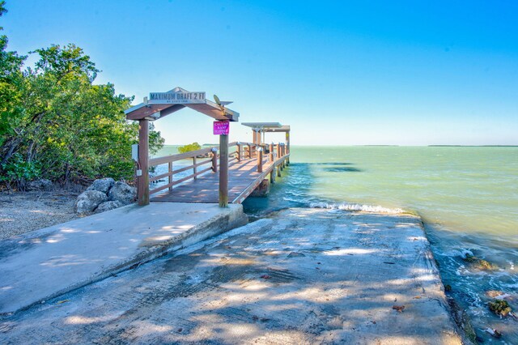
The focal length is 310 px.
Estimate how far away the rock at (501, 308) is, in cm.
407.4
